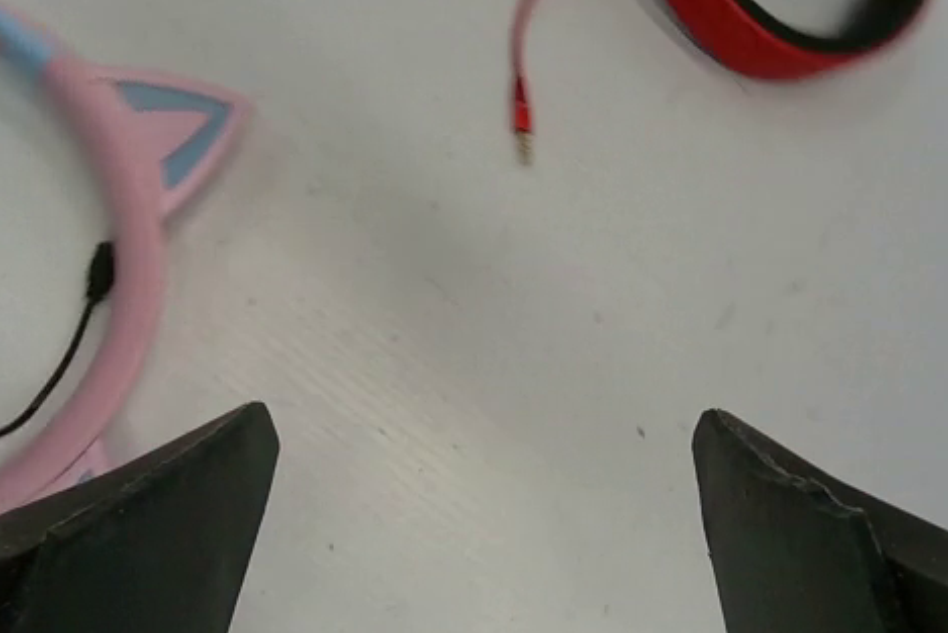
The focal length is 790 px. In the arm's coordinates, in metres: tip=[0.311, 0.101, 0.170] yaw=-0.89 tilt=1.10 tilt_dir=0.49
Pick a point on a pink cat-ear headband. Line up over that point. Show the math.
Pink cat-ear headband: pixel (154, 132)
Where the gripper would land: (348, 454)
Error right in the image: about -0.073 m
Error up in the image: about 0.103 m
Image right, in the arm's axes = (cos(yaw), sin(yaw)) = (cos(-0.89), sin(-0.89)) = (0.629, -0.777)
Image up, in the arm's axes = (-sin(yaw), cos(yaw)) = (0.777, 0.629)
Move = error right * image right + error up * image up = -0.073 * (0.629, -0.777) + 0.103 * (0.777, 0.629) = (0.034, 0.122) m
Target = tip + move = (0.311, 0.101) + (0.034, 0.122) = (0.345, 0.223) m
Length of the move = sqrt(0.034^2 + 0.122^2) = 0.127 m
Lined up to begin with (within 0.02 m)? 0.127 >= 0.02, so no
